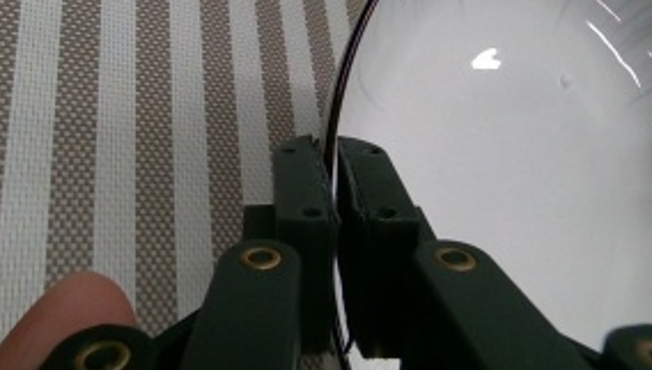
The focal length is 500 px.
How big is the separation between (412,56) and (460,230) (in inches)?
2.25

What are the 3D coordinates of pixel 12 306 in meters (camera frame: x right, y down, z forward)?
(-0.077, 0.030, 0.117)

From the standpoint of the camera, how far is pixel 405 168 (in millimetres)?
150

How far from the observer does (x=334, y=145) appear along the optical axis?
0.328ft

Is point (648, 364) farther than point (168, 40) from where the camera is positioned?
No

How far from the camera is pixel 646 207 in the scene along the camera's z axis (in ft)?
0.650

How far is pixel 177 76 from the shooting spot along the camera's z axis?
15.9 cm

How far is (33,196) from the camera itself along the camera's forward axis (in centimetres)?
12.6

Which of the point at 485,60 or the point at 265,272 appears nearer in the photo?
the point at 265,272

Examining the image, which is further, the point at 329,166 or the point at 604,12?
the point at 604,12

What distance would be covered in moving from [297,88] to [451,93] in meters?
0.056

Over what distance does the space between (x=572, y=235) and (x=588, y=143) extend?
0.116 ft

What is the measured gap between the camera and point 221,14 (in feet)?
0.580

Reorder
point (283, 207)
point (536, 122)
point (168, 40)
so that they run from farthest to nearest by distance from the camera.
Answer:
point (536, 122) > point (168, 40) > point (283, 207)

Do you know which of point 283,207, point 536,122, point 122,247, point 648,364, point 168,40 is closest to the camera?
point 648,364

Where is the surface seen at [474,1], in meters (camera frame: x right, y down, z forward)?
(0.048, -0.060, 0.163)

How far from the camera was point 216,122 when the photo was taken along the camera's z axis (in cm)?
16.3

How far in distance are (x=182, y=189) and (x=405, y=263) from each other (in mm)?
91

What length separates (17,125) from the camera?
0.128 meters

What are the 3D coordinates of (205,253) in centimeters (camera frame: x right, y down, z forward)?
(-3.6, 2.1, 14.9)

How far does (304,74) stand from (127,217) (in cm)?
8.8

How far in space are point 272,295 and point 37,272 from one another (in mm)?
88

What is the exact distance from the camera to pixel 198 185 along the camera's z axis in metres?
0.153
